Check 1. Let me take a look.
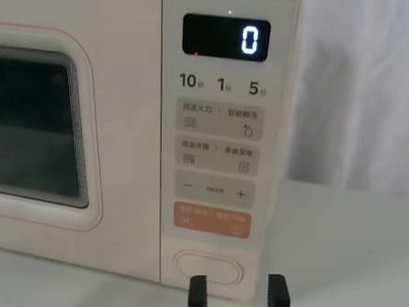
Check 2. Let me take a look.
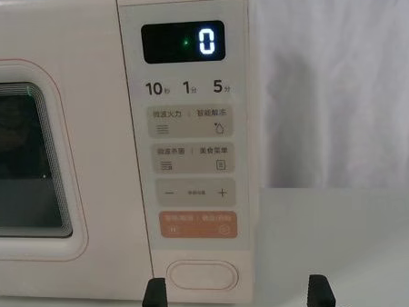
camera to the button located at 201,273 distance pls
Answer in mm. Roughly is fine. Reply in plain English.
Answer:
Depth: 283mm.
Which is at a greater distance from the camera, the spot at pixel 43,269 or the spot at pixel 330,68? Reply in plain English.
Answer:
It would be the spot at pixel 330,68.
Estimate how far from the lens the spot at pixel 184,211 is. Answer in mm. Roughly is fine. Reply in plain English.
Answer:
The camera is 267mm from the spot at pixel 184,211.
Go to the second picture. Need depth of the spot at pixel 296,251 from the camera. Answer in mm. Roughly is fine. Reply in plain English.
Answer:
378mm from the camera.
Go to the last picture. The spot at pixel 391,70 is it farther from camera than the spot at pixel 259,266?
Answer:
yes
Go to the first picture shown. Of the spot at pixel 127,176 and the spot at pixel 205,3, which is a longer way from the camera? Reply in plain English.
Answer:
I'd go with the spot at pixel 127,176.
